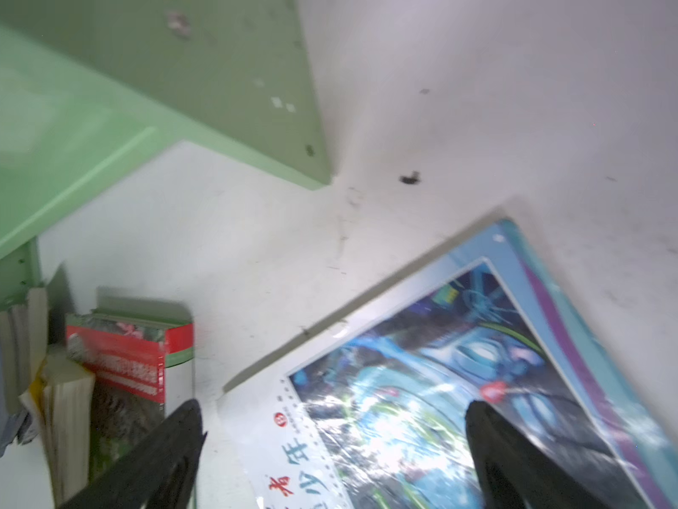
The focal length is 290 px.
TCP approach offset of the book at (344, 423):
0.071 m
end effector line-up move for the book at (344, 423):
right by 0.010 m, down by 0.107 m
